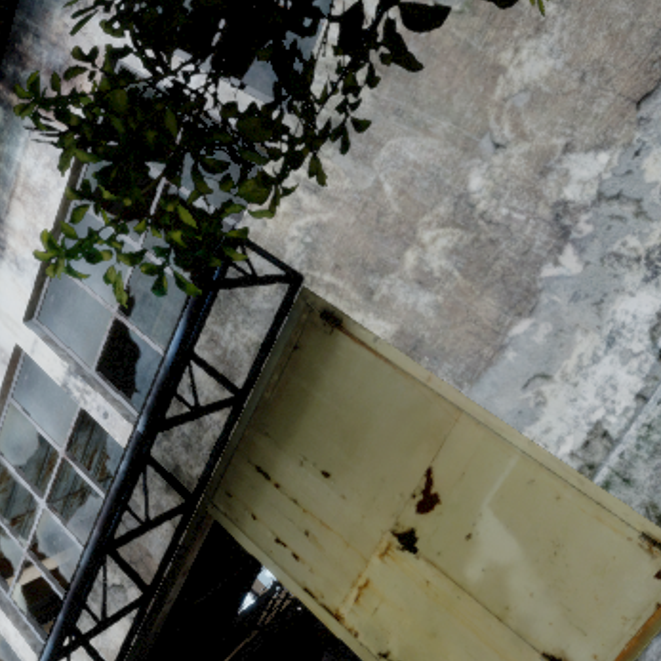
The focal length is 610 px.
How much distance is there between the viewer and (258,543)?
666cm

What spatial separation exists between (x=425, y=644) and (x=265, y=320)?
337 centimetres

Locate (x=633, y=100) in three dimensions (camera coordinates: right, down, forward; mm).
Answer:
(2247, -1718, 4421)

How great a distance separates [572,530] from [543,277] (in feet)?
6.70

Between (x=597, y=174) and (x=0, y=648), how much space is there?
1534 cm

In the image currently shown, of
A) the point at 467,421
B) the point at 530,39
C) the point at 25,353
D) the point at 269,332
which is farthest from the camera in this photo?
the point at 25,353

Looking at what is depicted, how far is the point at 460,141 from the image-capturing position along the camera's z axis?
16.7ft

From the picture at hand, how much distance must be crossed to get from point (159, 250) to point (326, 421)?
9.45 feet

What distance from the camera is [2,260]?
27.3ft

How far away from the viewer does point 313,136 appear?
344 centimetres

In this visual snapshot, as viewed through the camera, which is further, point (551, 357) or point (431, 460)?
point (431, 460)

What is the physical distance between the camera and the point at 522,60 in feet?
15.6

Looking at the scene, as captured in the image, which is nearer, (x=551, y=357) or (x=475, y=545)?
(x=551, y=357)

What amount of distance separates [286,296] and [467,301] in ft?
5.90

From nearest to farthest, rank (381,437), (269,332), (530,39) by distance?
(530,39), (381,437), (269,332)

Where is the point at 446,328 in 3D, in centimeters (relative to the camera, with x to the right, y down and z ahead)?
(102, -3, 536)

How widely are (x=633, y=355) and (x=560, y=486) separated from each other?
1211mm

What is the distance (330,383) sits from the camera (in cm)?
597

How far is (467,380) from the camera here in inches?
210

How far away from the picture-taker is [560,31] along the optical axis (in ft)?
15.0

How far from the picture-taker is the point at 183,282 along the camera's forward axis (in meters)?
3.84

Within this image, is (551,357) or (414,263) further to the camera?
(414,263)

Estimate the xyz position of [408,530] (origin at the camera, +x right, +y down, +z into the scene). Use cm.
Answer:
(72, 181, 576)
